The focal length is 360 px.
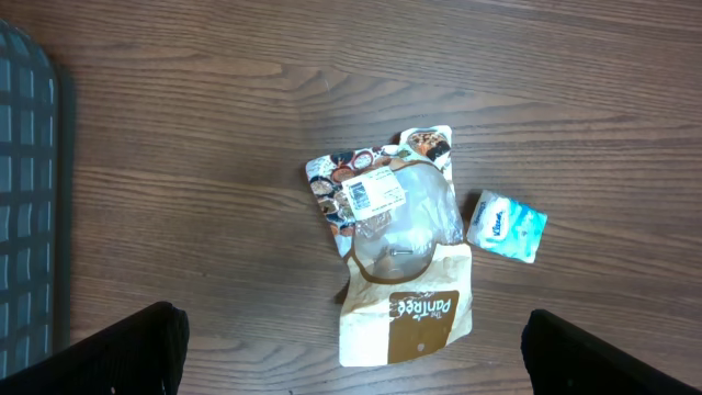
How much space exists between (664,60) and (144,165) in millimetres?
550

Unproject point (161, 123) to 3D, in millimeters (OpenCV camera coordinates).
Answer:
(-191, -75, 353)

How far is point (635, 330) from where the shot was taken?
390mm

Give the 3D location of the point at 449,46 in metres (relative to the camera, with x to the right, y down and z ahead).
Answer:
(0.098, -0.155, 0.362)

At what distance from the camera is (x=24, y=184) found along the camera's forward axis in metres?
0.272

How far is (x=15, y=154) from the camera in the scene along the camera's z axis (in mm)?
263

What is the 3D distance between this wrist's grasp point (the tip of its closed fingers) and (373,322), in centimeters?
23.9

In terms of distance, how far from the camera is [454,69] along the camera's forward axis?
1.193 ft

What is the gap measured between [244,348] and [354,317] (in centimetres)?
13.5

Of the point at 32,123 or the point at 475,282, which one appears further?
the point at 475,282

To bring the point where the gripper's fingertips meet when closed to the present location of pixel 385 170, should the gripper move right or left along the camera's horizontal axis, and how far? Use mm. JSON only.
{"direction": "right", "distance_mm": 30}

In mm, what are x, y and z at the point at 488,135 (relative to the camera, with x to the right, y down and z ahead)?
(141, -65, 369)

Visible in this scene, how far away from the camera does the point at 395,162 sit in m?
0.330

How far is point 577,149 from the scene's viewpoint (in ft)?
1.228

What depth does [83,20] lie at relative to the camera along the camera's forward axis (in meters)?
0.344

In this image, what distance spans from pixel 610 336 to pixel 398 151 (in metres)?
0.315

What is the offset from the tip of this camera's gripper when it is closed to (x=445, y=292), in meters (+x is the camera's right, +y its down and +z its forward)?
(0.087, 0.054, 0.236)

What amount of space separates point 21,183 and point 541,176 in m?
0.464

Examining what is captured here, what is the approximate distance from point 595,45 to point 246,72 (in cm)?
36.2

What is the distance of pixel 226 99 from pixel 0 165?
17.8 centimetres

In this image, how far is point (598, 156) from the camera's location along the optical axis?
37.6 centimetres

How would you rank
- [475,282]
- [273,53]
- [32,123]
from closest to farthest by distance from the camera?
[32,123], [273,53], [475,282]

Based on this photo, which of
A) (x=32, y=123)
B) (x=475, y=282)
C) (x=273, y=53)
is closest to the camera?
(x=32, y=123)

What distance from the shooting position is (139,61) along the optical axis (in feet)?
1.143

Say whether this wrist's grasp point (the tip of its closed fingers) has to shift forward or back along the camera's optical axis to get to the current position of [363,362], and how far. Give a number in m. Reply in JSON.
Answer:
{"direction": "forward", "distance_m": 0.228}

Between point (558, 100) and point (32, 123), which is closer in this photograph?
point (32, 123)

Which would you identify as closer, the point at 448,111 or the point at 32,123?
the point at 32,123
